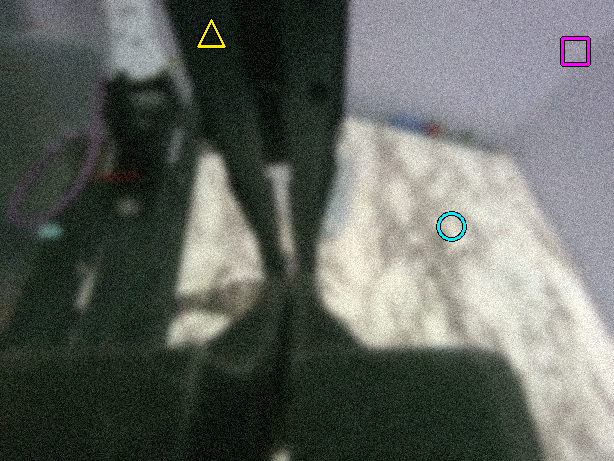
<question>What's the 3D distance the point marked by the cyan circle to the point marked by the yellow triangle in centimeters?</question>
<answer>approx 62.3 centimetres</answer>
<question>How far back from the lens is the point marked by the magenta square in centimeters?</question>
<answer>Its depth is about 75.0 centimetres.</answer>
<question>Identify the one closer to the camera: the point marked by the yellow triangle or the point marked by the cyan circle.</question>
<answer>It looks like the point marked by the yellow triangle is nearer.</answer>
